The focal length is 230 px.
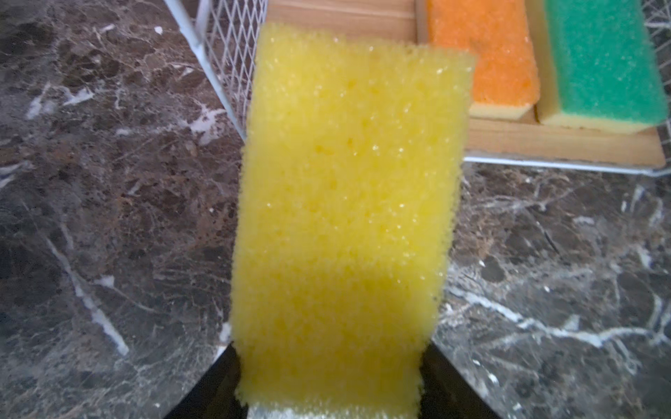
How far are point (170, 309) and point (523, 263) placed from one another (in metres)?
0.234

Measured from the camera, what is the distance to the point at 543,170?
178mm

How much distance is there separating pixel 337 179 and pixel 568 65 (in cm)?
20.0

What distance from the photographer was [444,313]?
15.3 cm

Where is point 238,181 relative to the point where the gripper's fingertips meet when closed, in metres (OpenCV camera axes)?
(-0.061, -0.064, 0.070)

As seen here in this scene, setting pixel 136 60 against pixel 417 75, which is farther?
pixel 136 60

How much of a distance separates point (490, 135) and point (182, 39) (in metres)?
0.239

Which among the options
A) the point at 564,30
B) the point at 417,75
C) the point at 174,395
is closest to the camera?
the point at 417,75

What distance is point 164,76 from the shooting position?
17.5 cm

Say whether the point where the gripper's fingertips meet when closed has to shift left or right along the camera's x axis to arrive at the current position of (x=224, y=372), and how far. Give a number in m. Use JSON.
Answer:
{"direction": "left", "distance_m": 0.029}

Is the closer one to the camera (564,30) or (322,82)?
(322,82)

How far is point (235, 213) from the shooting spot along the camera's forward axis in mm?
159

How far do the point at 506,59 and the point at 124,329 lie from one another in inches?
11.37

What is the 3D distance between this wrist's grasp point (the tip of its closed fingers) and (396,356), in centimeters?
3.5

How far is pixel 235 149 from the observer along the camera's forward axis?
0.550 feet

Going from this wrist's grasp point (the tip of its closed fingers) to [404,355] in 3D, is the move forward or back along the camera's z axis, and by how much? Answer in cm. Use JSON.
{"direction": "back", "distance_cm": 2.7}

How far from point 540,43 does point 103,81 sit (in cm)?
32.2

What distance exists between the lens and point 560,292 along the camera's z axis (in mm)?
160

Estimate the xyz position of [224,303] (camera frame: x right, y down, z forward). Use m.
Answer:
(-0.065, 0.060, 0.148)

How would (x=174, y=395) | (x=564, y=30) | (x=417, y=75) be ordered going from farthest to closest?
1. (x=564, y=30)
2. (x=174, y=395)
3. (x=417, y=75)

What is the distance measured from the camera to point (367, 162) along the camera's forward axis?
2.44 inches

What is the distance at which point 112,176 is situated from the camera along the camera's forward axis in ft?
0.522

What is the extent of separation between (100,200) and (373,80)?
7.49 inches

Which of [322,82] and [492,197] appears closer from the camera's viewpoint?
[322,82]

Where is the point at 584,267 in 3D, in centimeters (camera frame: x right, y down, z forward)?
(17.9, 4.3, 16.4)

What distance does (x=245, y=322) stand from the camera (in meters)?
0.066

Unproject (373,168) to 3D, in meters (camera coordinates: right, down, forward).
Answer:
(0.012, -0.008, 0.062)
